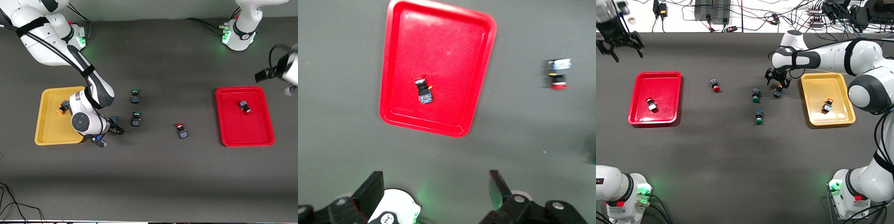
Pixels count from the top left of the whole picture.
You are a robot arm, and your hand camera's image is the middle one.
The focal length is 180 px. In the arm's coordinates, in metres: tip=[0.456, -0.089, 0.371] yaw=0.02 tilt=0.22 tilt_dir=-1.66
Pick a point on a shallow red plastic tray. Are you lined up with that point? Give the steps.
Shallow red plastic tray: pixel (400, 56)
Going straight down, the gripper lands at: (447, 95)
Gap right in the picture ≈ -0.127 m
Gap up in the picture ≈ 0.112 m
Picture right, in the arm's axes = (cos(yaw), sin(yaw)) = (cos(0.02), sin(0.02)) = (1.000, 0.020)
Picture up, in the arm's axes = (-sin(yaw), cos(yaw)) = (-0.020, 1.000)
Move = gap right × picture right + gap up × picture up = -0.127 × (1.000, 0.020) + 0.112 × (-0.020, 1.000) = (-0.129, 0.109) m
New position = tip + move = (0.456, -0.089) + (-0.129, 0.109) = (0.327, 0.020) m
Length of the move = √((-0.129)² + 0.109²) = 0.169 m
Lined up (within 0.02 m)? 0.169 ≥ 0.02, so no
